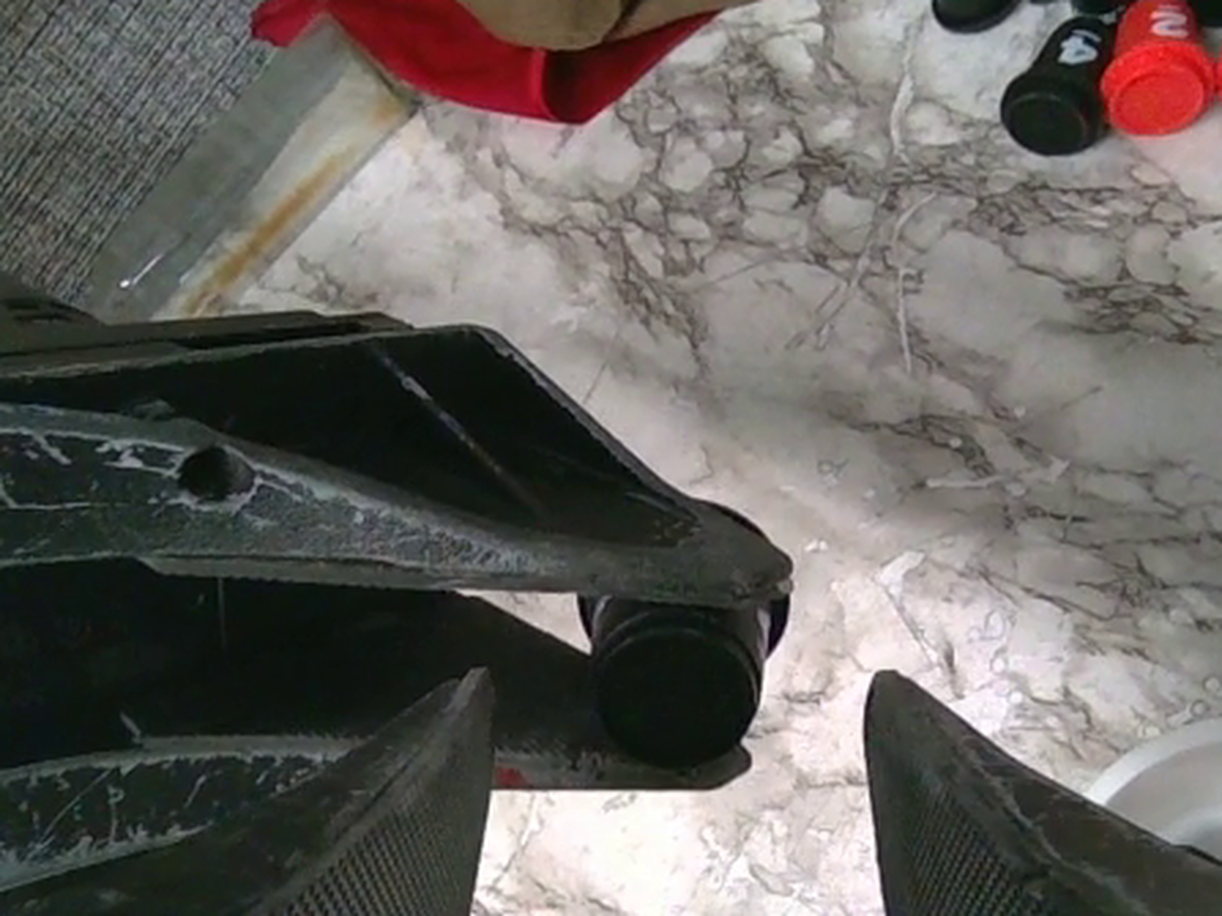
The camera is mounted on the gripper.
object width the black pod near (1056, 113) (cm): 3
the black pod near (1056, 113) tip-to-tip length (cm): 4
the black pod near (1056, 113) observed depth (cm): 37
